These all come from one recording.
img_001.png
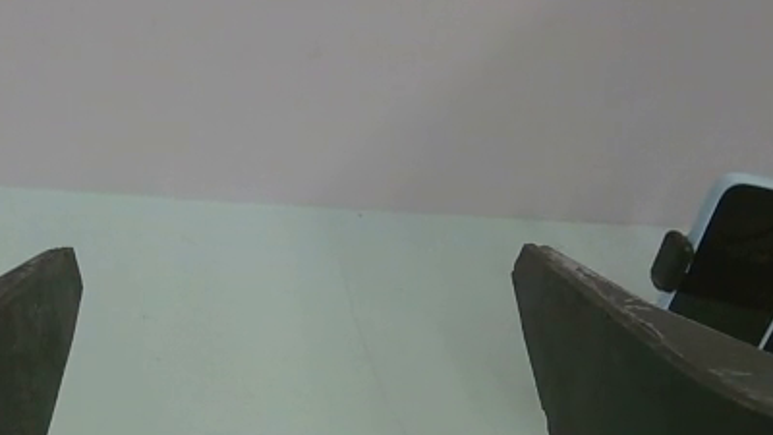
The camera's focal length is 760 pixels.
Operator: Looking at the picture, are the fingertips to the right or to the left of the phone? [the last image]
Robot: left
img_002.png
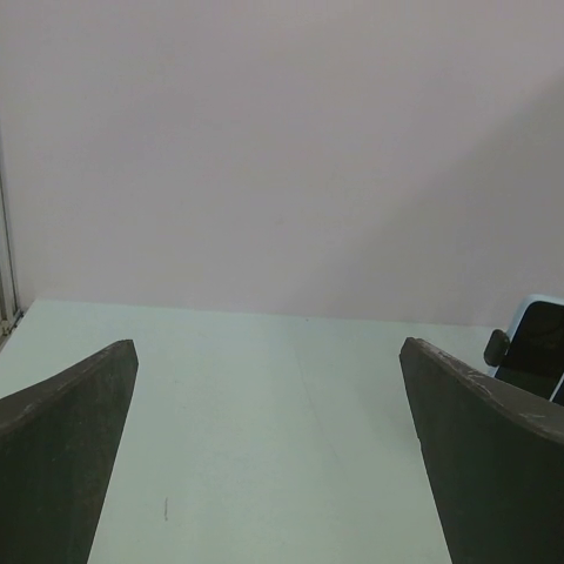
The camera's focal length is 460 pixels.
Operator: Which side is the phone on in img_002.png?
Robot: right
